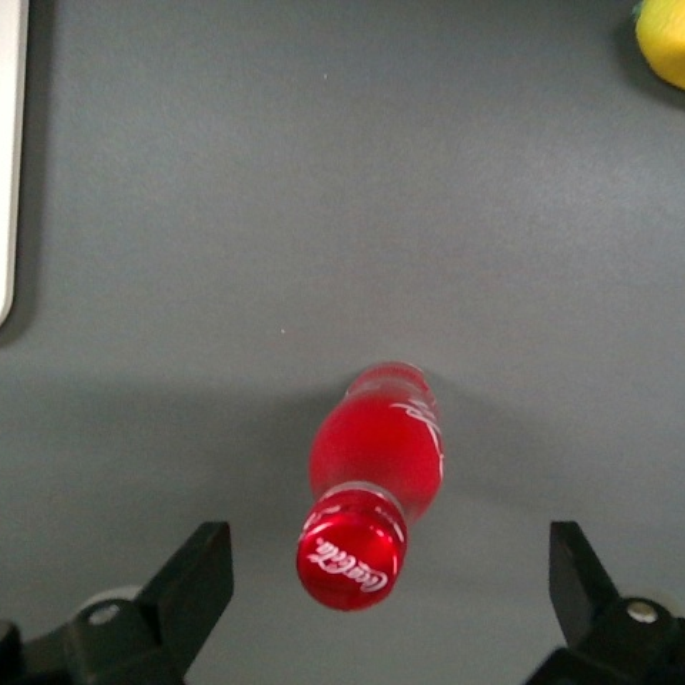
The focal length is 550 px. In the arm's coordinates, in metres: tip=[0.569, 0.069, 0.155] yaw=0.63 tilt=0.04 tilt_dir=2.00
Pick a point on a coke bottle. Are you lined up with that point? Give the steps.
Coke bottle: at (373, 468)
Going straight down, the gripper lands at: (384, 532)
Offset right in the picture ≈ -0.004 m
Offset up in the picture ≈ 0.013 m
Picture right, in the arm's axes = (cos(yaw), sin(yaw)) = (cos(0.63), sin(0.63)) = (0.808, 0.589)
Picture up, in the arm's axes = (-sin(yaw), cos(yaw)) = (-0.589, 0.808)
Move = offset right × picture right + offset up × picture up = -0.004 × (0.808, 0.589) + 0.013 × (-0.589, 0.808) = (-0.011, 0.008) m
New position = tip + move = (0.569, 0.069) + (-0.011, 0.008) = (0.558, 0.077) m
Length of the move = √((-0.011)² + 0.008²) = 0.014 m
Lined up (within 0.02 m)? 0.014 < 0.02, so yes
